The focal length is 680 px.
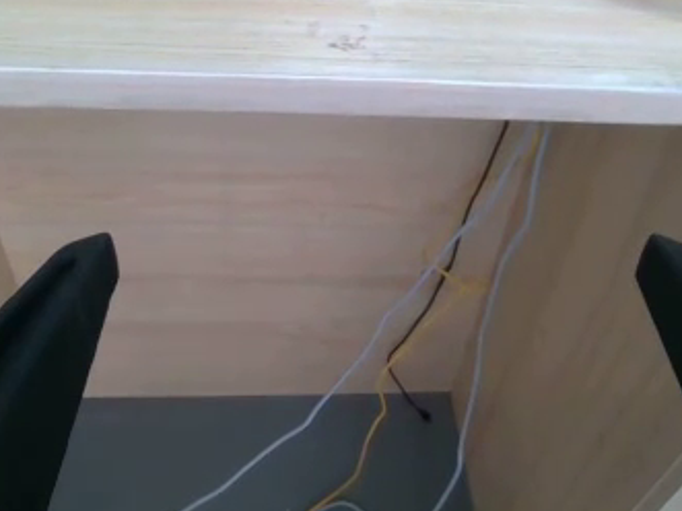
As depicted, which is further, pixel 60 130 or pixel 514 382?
pixel 514 382

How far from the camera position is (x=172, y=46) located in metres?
0.305

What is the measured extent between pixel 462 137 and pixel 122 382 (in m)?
0.736

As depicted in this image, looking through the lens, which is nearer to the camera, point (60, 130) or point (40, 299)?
point (40, 299)

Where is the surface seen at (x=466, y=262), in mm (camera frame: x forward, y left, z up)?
(1016, -184, -13)

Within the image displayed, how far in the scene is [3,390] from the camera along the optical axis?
0.283 feet

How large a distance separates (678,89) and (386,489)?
0.934 metres

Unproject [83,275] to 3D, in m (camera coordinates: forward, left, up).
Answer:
(0.114, 0.044, -0.004)

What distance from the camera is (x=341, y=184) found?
912 millimetres

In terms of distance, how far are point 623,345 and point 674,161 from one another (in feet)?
0.626

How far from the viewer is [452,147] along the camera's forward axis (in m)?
0.880

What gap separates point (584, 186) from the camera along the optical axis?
75.0 cm

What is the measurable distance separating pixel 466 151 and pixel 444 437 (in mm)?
554

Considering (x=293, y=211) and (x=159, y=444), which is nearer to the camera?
(x=293, y=211)

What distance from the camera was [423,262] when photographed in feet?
3.356

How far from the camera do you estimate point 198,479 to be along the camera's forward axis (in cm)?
110.3

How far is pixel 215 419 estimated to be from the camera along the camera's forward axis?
1172 millimetres

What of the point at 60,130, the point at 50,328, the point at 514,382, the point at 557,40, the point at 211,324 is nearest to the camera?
the point at 50,328

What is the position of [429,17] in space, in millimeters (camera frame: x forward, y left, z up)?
(345, -43, 120)

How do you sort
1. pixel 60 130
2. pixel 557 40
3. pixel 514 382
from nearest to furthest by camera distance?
pixel 557 40, pixel 60 130, pixel 514 382

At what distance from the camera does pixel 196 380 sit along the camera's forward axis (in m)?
1.192

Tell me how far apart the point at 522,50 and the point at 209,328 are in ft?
2.807

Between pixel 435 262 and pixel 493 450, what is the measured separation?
303mm
